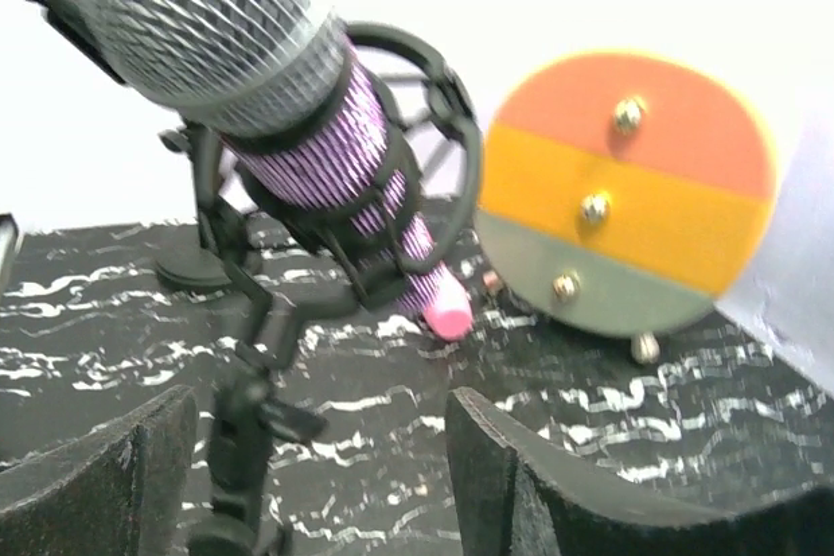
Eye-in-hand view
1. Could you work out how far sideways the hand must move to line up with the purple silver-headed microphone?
Roughly 2.1 centimeters left for the purple silver-headed microphone.
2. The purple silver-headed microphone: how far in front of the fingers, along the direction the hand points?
Looks like 2.5 centimeters.
